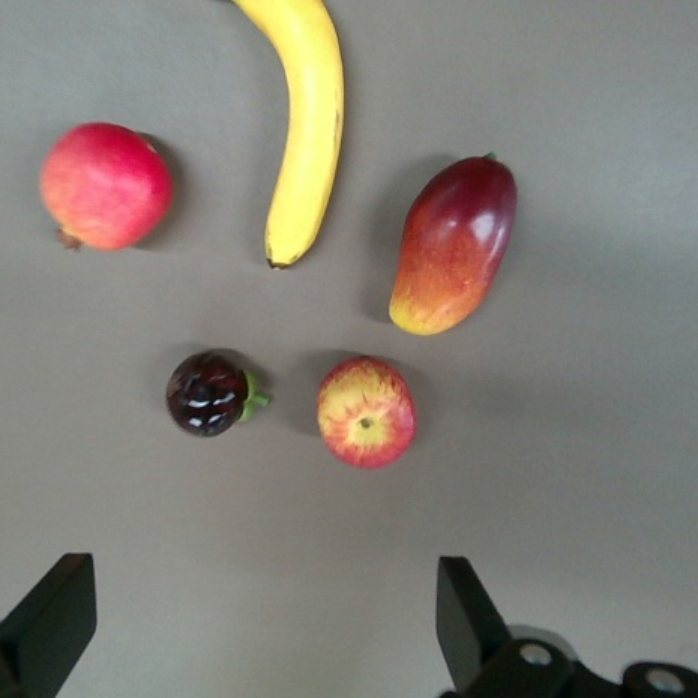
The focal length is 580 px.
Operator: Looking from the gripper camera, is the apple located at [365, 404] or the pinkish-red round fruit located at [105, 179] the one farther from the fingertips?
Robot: the pinkish-red round fruit
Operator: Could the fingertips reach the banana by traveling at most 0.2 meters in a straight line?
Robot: no
